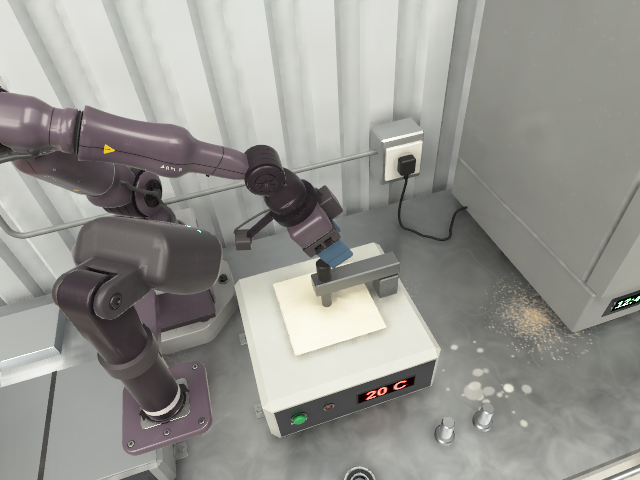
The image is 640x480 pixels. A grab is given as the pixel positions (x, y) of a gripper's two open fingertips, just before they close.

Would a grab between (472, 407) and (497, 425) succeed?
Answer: Yes

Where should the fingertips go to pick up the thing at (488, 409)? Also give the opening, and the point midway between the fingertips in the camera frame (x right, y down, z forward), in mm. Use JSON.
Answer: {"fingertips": [[471, 410], [496, 424]], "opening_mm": 42, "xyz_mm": [267, 289, 727]}

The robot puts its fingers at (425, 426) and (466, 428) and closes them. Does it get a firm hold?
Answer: Yes

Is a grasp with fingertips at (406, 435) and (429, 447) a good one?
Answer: No

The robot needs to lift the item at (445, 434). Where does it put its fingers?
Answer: [[430, 430], [461, 432]]

